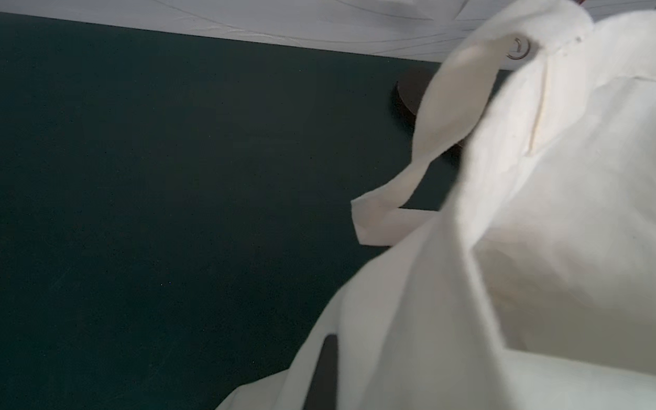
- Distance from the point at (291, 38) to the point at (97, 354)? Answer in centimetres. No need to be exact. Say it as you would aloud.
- forty-two centimetres
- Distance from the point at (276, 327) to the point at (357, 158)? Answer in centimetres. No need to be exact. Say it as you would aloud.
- twenty-one centimetres
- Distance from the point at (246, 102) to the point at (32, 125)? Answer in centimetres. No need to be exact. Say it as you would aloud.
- twenty-two centimetres
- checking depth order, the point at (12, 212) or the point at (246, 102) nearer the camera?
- the point at (12, 212)
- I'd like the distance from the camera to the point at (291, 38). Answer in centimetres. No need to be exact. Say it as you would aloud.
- fifty-one centimetres
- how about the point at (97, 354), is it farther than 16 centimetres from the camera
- yes
